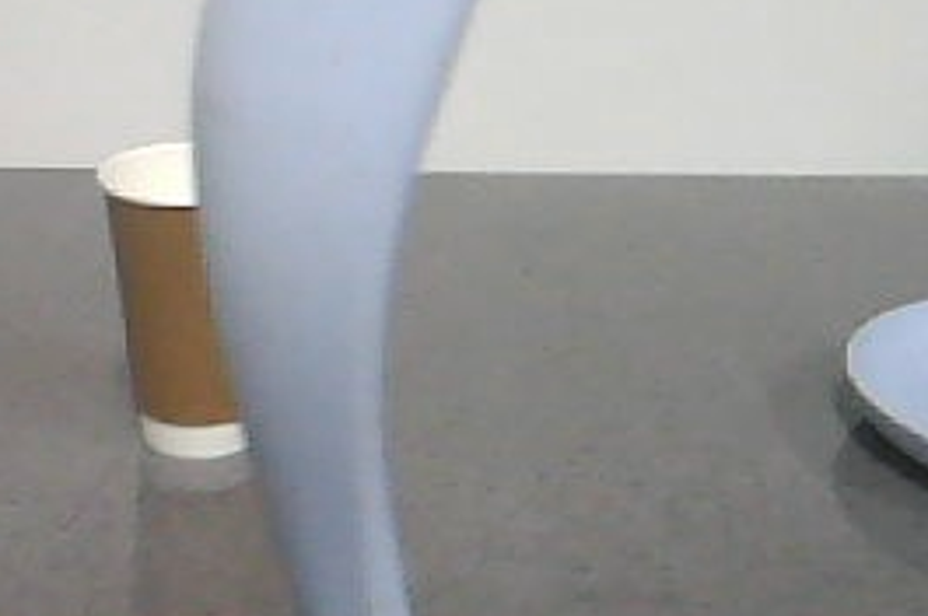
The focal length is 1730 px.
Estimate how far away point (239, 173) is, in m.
0.097
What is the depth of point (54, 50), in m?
1.195
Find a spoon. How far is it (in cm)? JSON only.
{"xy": [334, 292], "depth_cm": 9.6}
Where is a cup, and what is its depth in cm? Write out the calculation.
Pixel: (166, 292)
Opposite edges: (139, 147), (196, 456)
Size in the image = √((196 - 139)² + (456 - 147)²) = 314 px
Physical size ≈ 14.7 cm
Depth = focal length × physical size / size in the image = 1730 × 14.7 / 314 = 81.0 cm
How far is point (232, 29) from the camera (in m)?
0.097
